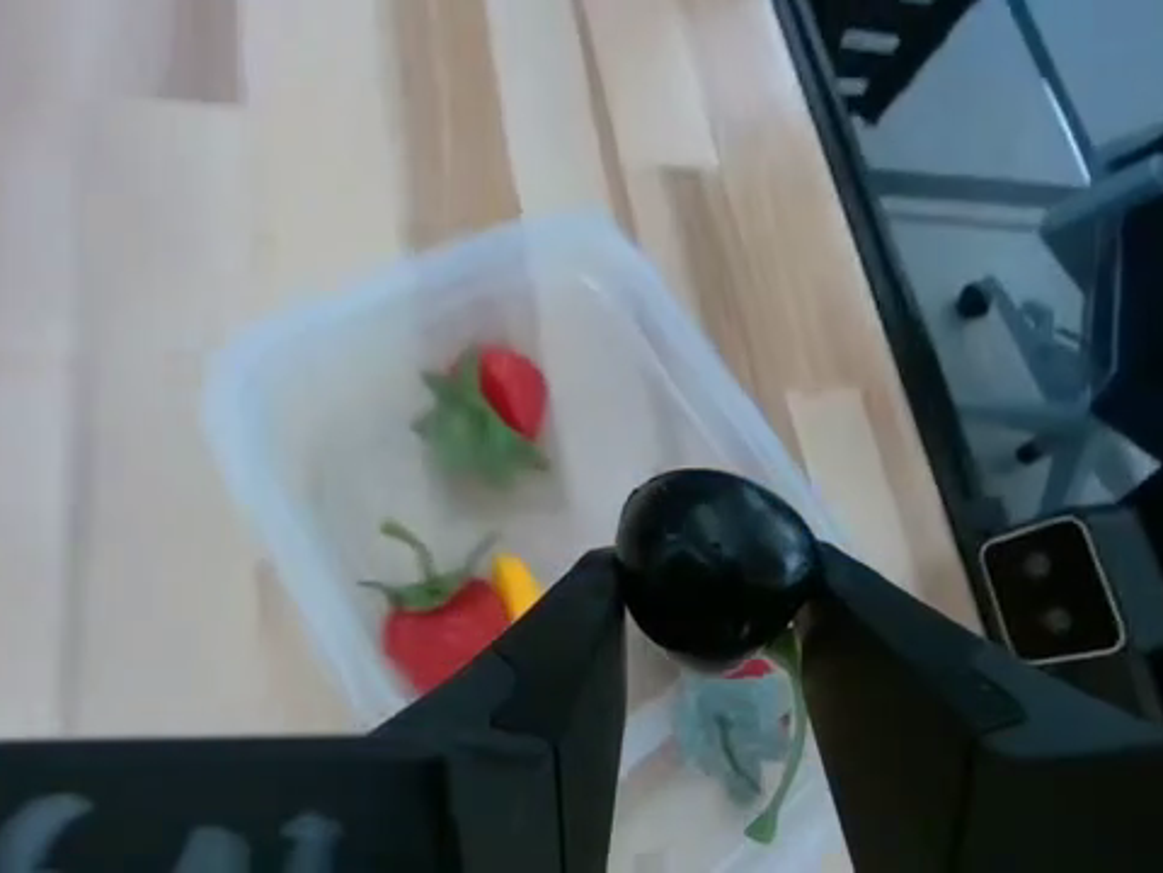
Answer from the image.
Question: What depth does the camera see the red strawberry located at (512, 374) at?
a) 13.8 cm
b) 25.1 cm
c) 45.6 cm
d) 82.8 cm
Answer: b

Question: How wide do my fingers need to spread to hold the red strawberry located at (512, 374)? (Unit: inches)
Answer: 0.8 in

